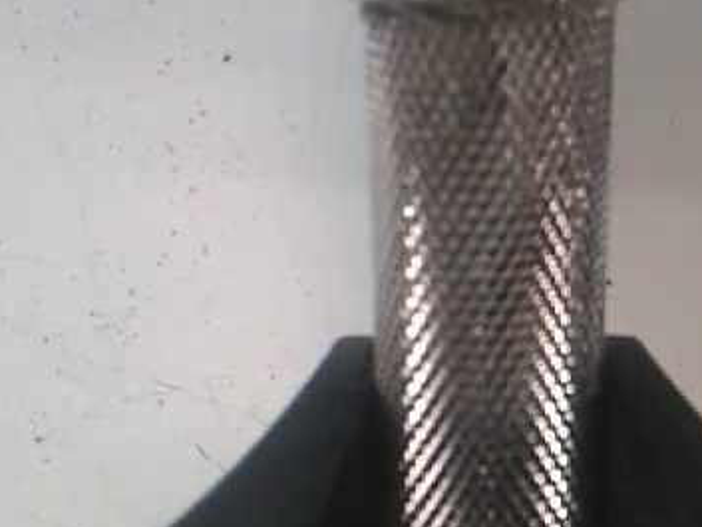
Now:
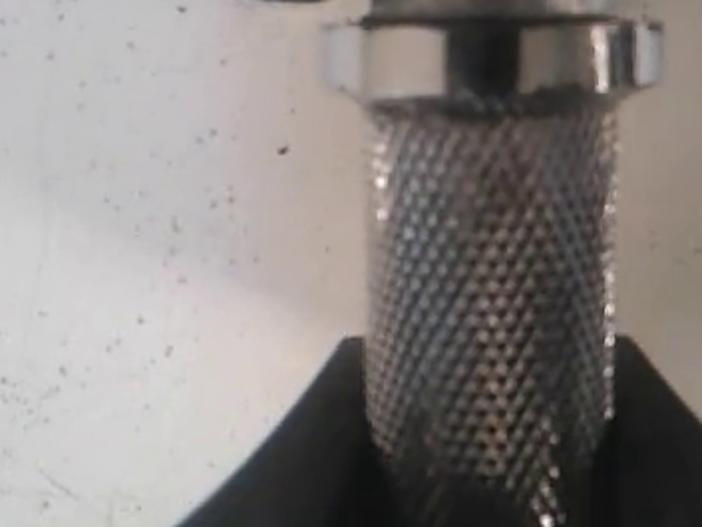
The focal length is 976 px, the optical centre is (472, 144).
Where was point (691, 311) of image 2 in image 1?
[622, 70]
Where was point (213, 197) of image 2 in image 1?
[190, 114]
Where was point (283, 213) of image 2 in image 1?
[249, 108]
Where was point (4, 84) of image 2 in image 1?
[1, 80]
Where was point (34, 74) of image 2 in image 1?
[19, 64]
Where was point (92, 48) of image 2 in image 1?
[52, 27]
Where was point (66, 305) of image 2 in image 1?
[114, 239]
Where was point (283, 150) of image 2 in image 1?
[229, 55]
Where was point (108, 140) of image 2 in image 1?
[93, 97]
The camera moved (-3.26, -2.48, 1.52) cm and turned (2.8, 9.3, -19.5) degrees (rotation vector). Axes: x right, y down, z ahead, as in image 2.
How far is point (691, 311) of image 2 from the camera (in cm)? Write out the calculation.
In image 1: (622, 70)
Lens distortion: small
Corrected for the turn = (622, 70) rotated by (-2.8, -9.3, 19.5) degrees = (473, 145)
Parallax in x = 473 - 691 = -218 px
Pixels from centre = 473 - 472 = 1 px
Depth = (focal length * move right - pixels from centre * move ahead) / parallax = (976 * (-3.26) - 1 * 1.52) / (-218) = (-3181.76 - 1.52) / (-218) = -3183.28 / (-218) = 14.6 cm
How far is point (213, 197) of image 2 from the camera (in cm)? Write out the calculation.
In image 1: (190, 114)
Lens distortion: small
Corrected for the turn = (190, 114) rotated by (-2.8, -9.3, 19.5) degrees = (33, 35)
Parallax in x = 33 - 213 = -180 px
Pixels from centre = 33 - 472 = -439 px
Depth = (focal length * move right - pixels from centre * move ahead) / parallax = (976 * (-3.26) - (-439) * 1.52) / (-180) = (-3181.76 - (-667.28)) / (-180) = -2514.48 / (-180) = 14.0 cm
